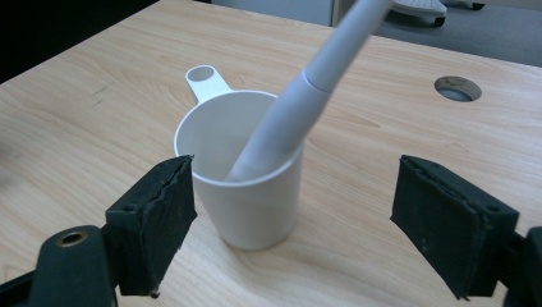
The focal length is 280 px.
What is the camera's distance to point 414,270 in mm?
195

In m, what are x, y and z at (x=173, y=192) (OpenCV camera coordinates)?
(-0.027, 0.011, 0.077)

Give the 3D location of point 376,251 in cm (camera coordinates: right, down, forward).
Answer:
(7.9, 7.3, 20.6)

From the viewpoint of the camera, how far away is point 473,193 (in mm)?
69

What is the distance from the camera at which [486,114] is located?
0.291 meters

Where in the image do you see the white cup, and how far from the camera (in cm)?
[252, 214], 17.0 cm

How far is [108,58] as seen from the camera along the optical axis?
42.1cm

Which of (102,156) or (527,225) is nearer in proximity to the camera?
(527,225)

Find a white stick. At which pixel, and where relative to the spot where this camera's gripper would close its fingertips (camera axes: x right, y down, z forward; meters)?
[301,96], offset (0.006, -0.035, 0.026)

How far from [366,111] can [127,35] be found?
1.359 feet

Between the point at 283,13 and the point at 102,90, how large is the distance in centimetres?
122.4

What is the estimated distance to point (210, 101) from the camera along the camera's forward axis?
0.585ft

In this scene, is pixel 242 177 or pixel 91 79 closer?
pixel 242 177

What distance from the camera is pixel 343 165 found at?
0.260 metres

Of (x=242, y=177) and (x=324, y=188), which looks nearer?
(x=242, y=177)

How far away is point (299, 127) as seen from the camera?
145 mm

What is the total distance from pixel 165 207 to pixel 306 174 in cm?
19.3

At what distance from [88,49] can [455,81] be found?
532mm

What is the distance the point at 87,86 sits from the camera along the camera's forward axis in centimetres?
37.5
